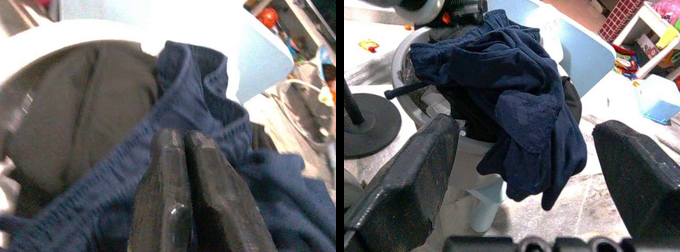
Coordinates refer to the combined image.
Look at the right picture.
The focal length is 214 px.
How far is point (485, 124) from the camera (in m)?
0.280
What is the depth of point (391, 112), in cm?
89.2
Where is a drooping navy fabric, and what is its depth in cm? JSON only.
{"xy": [527, 131], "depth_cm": 22.4}
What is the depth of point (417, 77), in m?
0.290
